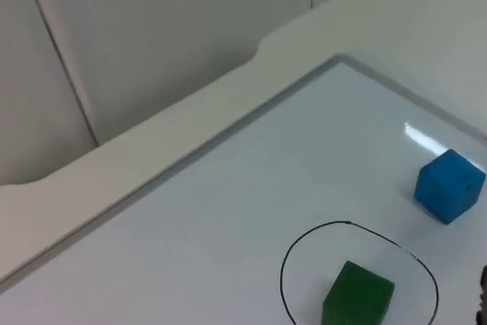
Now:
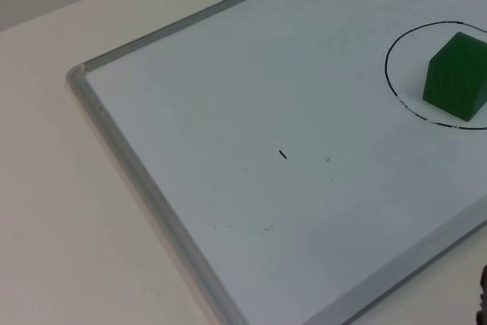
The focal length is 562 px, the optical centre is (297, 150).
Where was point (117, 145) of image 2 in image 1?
out of view
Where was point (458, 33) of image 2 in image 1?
[348, 262]
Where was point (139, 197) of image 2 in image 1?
out of view
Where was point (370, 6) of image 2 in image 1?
[260, 206]
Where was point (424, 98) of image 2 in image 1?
out of view
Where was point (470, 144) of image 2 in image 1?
out of view
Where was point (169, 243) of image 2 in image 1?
out of view
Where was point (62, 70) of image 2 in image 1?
out of view
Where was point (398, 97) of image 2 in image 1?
out of view
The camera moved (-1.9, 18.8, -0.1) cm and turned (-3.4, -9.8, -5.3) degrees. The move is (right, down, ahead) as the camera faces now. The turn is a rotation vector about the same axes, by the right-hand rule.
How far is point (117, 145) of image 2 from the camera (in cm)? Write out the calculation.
Same point in image 1: out of view, so can't triangulate
Estimated depth ≈ 52.6 cm
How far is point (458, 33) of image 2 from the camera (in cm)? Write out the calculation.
Same point in image 1: (348, 262)
Lens distortion: small
With the camera's turn undone = (348, 262) rotated by (3.4, 9.8, 5.3) degrees = (437, 239)
Shift in y = 239 − 33 = 206 px
Pixels from centre = 239 − 150 = 89 px
Depth = (focal length × move down − pixels from centre × move ahead) ÷ shift = (562 × 18.8 − 89 × (-0.1)) ÷ 206 = (10565.6 − (-8.9)) ÷ 206 = 10574.5 ÷ 206 = 51.3 cm
